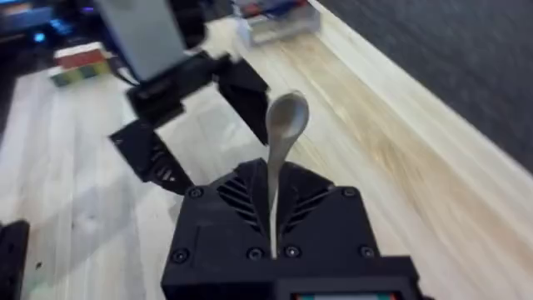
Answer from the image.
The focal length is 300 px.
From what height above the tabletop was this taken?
about 390 millimeters
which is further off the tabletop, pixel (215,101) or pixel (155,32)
pixel (155,32)
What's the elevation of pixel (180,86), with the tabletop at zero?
about 178 millimeters
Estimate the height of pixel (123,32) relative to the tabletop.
about 254 millimeters
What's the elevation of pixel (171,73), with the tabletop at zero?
about 194 millimeters
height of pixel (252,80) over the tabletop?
about 169 millimeters
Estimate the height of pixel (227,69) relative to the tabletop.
about 178 millimeters
